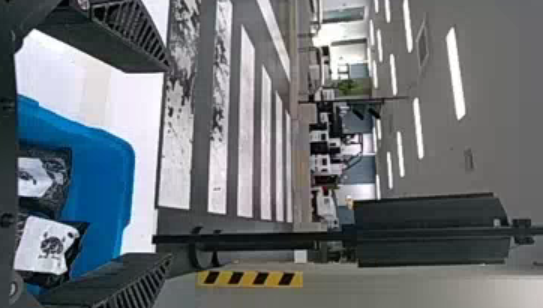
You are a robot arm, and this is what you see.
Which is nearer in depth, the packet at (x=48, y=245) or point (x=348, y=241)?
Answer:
the packet at (x=48, y=245)
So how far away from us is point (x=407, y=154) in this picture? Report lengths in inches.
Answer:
305.0 inches
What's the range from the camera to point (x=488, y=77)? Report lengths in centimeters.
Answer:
344.8 centimeters
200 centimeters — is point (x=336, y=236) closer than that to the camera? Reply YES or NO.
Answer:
YES
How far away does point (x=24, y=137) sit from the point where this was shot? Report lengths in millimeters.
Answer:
399 millimeters
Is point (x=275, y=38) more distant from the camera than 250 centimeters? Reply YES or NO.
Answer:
YES
